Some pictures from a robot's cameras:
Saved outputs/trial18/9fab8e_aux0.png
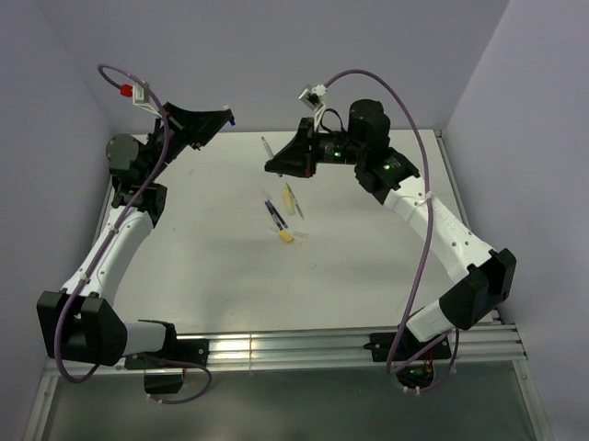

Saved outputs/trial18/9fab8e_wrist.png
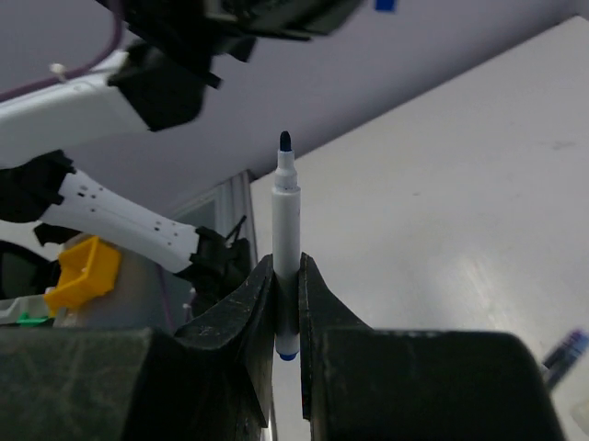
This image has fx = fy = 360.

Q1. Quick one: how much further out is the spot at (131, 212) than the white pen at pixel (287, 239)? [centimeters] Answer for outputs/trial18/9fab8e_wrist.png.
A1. 37.1 centimetres

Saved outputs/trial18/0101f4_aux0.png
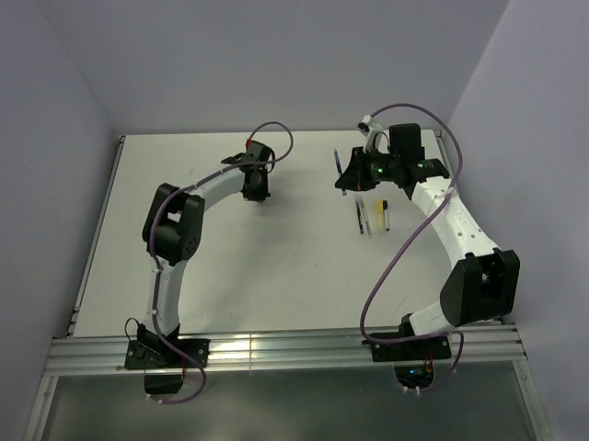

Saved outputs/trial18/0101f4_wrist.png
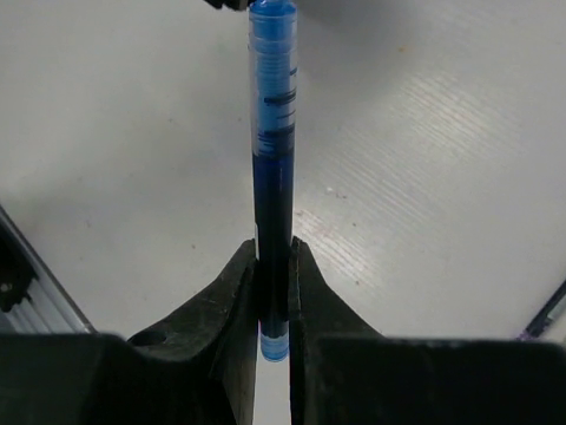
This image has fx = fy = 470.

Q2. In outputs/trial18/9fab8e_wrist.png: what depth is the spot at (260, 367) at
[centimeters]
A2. 9.4 centimetres

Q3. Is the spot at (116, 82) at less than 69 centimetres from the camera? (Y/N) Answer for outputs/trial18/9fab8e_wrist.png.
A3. Y

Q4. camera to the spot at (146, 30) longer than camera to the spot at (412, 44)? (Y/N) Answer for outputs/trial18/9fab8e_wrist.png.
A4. N

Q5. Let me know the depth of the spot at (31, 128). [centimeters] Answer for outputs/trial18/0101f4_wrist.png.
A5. 57.2 centimetres

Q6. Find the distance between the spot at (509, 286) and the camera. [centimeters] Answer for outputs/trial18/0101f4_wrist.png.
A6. 30.9 centimetres

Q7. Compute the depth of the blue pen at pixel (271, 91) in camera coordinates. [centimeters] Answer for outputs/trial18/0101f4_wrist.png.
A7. 9.0 centimetres

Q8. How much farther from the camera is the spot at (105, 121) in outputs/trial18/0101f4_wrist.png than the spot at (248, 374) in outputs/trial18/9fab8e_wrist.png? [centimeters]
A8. 43.1 centimetres

